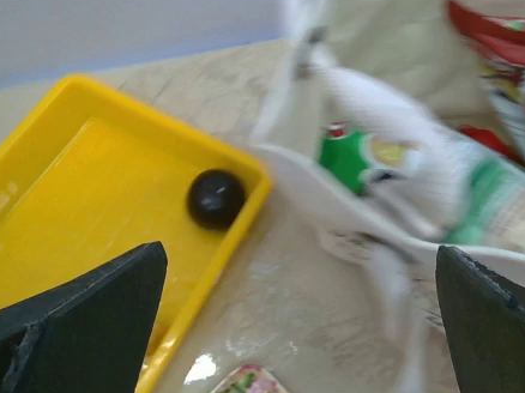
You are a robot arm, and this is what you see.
Query: What's the length of the vector from the yellow tray at x=89, y=182 to the small dark ball at x=216, y=198?
Result: about 15.4 cm
Query: Please report the distance between the lens and the small dark ball at x=216, y=198.
Result: about 44.5 cm
Query: Does the small dark ball at x=216, y=198 stretch wider than 3.8 cm? (Y/N)
Result: Y
